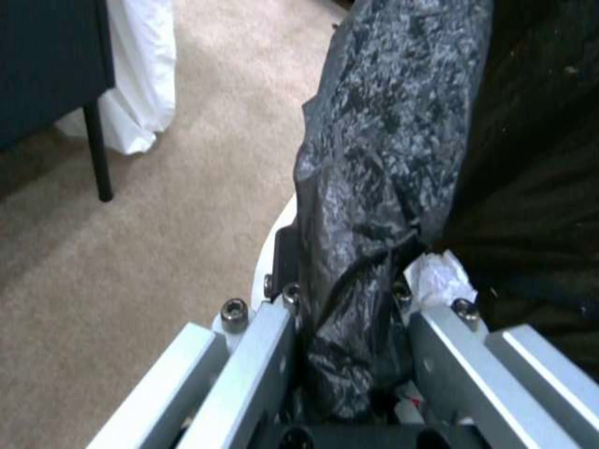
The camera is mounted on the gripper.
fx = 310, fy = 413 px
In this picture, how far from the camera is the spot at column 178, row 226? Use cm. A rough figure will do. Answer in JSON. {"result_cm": 62}
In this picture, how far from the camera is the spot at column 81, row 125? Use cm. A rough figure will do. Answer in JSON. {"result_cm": 63}
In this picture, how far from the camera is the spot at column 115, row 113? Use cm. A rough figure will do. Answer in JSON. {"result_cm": 58}
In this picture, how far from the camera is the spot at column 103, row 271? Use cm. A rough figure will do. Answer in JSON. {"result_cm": 53}
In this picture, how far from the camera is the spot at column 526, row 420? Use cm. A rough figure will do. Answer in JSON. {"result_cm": 6}
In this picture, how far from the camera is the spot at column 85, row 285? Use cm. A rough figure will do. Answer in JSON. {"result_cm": 51}
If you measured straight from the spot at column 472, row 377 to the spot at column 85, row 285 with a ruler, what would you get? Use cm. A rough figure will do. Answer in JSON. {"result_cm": 59}
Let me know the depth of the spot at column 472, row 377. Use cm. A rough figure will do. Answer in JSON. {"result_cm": 7}
